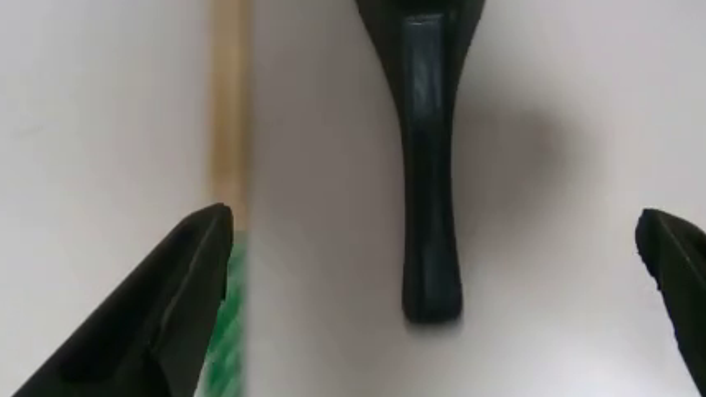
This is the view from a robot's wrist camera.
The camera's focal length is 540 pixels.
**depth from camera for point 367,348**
About 21.6 cm

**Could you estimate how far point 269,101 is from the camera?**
About 21.4 cm

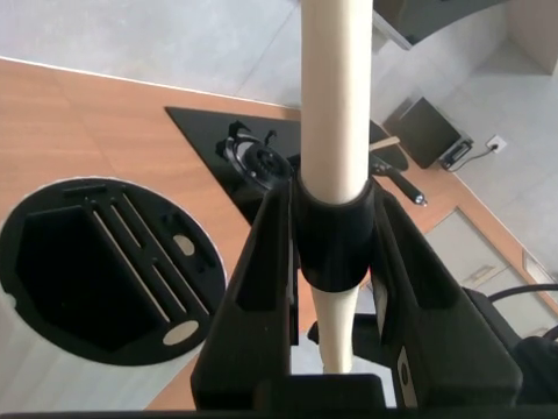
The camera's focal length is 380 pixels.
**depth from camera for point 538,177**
About 177.9 cm

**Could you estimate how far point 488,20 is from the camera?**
About 153.4 cm

